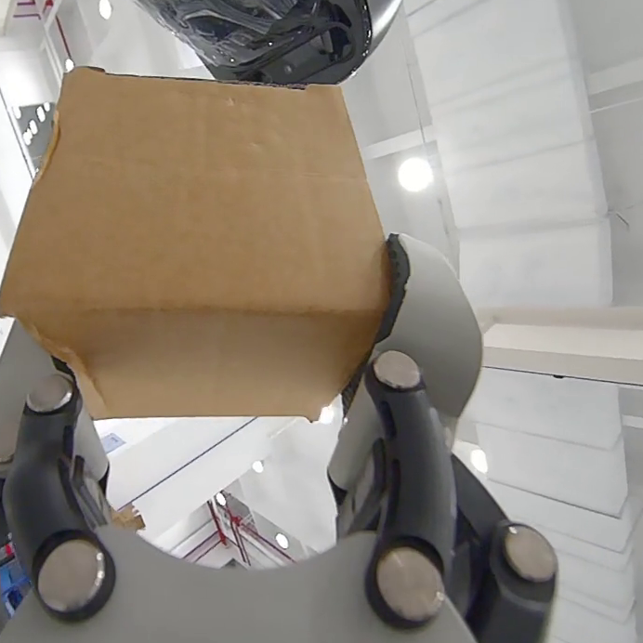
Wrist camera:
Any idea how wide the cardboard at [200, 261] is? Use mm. 78 millimeters
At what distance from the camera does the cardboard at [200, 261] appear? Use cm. 9.3 centimeters
